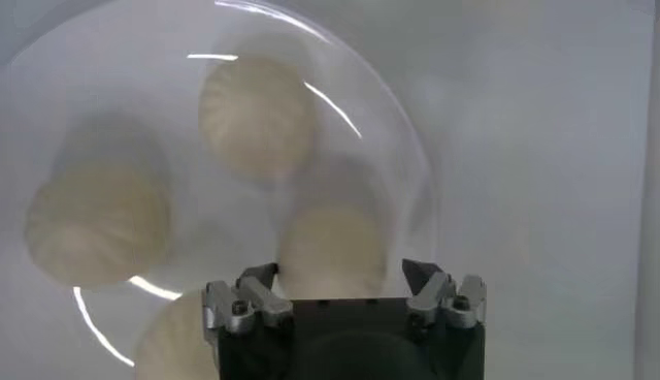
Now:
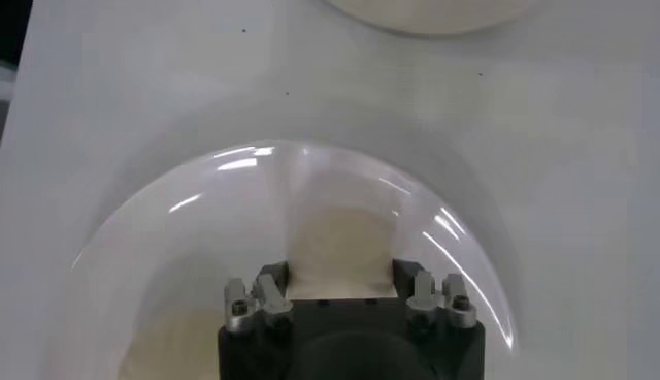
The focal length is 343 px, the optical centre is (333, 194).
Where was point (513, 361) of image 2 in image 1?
[428, 208]
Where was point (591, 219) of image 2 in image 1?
[498, 86]
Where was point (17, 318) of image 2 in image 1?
out of view
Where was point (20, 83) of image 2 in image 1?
out of view
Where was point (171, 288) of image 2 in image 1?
[91, 141]
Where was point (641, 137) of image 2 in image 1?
[541, 15]
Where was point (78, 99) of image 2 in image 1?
out of view
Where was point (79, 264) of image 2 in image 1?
out of view
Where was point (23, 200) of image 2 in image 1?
out of view
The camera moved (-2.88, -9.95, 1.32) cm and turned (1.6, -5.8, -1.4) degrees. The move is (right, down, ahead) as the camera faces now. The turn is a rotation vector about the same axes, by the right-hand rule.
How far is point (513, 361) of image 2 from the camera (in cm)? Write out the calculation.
Same point in image 1: (428, 208)
Lens distortion: small
With the camera's turn undone = (428, 208) rotated by (-1.6, 5.8, 1.4) degrees = (466, 221)
Disparity in y = 221 - 361 = -140 px
Pixels from centre = 221 - 194 = 27 px
Depth = (focal length · move down - pixels from centre · move ahead) / disparity = (343 · (-9.95) - 27 · 1.32) / (-140) = (-3412.85 - 35.64) / (-140) = -3448.49 / (-140) = 24.6 cm
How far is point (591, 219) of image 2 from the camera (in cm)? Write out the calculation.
Same point in image 1: (498, 86)
Lens distortion: small
With the camera's turn undone = (498, 86) rotated by (-1.6, 5.8, 1.4) degrees = (544, 95)
Disparity in y = 95 - 219 = -124 px
Pixels from centre = 95 - 194 = -99 px
Depth = (focal length · move down - pixels from centre · move ahead) / disparity = (343 · (-9.95) - (-99) · 1.32) / (-124) = (-3412.85 - (-130.68)) / (-124) = -3282.17 / (-124) = 26.5 cm
